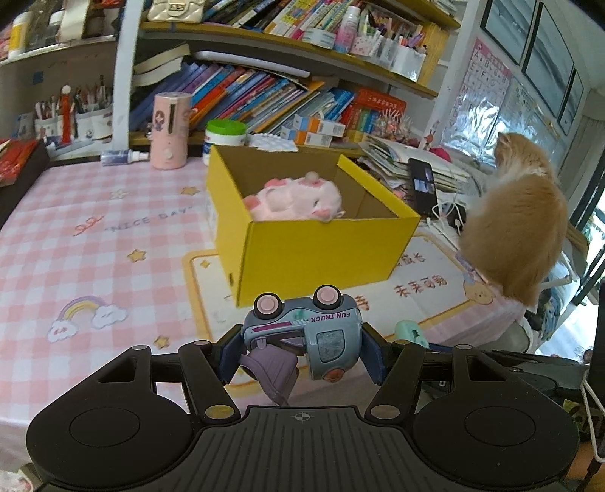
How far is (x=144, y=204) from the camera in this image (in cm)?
42.7

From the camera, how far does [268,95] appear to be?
2.207 ft

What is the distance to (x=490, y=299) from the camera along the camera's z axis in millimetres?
476

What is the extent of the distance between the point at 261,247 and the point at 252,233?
0.022 m

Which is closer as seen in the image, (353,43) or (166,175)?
(166,175)

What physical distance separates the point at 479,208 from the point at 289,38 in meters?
0.600

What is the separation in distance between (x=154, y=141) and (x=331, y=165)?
0.374m

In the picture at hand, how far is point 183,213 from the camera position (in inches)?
17.03

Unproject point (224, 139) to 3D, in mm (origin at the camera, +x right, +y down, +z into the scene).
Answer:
(-169, -258, 544)

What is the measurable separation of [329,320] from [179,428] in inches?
3.26

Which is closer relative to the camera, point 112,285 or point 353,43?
point 112,285

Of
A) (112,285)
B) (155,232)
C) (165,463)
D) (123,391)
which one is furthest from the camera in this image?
(155,232)

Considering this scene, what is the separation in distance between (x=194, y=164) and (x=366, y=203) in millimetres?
399

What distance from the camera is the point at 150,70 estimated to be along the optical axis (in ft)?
1.561

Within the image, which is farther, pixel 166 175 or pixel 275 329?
pixel 166 175

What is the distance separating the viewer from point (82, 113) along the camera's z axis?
526mm

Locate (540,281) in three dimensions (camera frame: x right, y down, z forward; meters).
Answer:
(0.521, 0.044, 0.461)

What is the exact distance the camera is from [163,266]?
1.098 ft

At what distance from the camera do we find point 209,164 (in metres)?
0.392

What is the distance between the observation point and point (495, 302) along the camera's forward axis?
47.2 cm

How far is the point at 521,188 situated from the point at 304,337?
0.588 meters

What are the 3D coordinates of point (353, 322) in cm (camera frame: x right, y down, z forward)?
(2.3, 2.8, 12.5)

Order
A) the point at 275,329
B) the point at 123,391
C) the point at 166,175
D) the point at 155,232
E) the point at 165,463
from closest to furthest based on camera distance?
the point at 165,463 → the point at 123,391 → the point at 275,329 → the point at 155,232 → the point at 166,175
